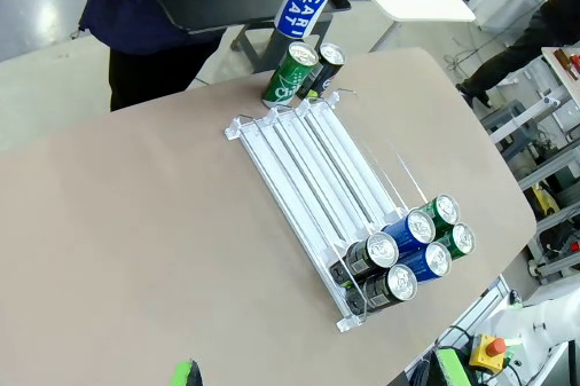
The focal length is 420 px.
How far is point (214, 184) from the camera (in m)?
0.63
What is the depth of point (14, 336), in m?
0.45
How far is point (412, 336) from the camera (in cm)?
69.2
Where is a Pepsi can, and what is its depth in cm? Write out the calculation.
Location: (429, 261)
Endpoints: (420, 249), (433, 277)
Apparent size = √((433 - 420)² + (277 - 249)²) = 31 px
Actual size ≈ 4.5 cm
Distance from the camera = focal length · actual size / apparent size = 420 · 4.5 / 31 = 61.0 cm
